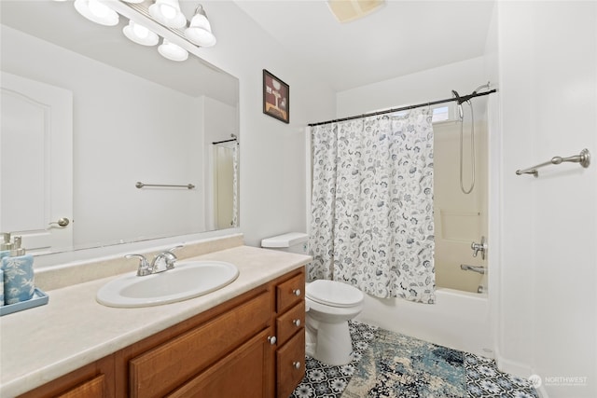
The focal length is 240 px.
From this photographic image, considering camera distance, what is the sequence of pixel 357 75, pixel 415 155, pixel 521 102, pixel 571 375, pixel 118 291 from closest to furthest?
pixel 118 291 < pixel 571 375 < pixel 521 102 < pixel 415 155 < pixel 357 75

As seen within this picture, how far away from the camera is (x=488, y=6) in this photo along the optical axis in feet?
5.50

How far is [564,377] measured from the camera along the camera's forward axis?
1.06 m

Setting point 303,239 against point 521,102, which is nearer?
point 521,102

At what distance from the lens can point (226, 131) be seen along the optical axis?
1.57m

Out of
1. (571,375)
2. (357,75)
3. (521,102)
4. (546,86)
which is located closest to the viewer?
(571,375)

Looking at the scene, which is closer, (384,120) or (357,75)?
(384,120)

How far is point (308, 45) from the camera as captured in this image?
2098 mm

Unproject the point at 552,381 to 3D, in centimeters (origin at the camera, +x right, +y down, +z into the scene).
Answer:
(123, 89, 118)

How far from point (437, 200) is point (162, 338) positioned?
2.71 meters

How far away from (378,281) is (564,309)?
3.63 feet

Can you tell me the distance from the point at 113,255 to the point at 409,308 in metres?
2.01

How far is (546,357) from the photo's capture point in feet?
4.11

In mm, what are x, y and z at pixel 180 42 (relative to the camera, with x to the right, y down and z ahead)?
(-637, -846, 1312)

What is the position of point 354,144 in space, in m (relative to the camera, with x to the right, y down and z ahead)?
(0.51, -0.49, 2.18)

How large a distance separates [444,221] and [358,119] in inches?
57.1

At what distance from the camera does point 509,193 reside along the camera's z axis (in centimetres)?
151

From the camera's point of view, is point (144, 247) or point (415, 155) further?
point (415, 155)

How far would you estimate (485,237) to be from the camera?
1910 mm

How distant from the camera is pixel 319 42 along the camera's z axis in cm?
206

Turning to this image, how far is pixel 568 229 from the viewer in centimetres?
102

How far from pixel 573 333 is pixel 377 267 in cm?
114

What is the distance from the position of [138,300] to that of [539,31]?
215cm
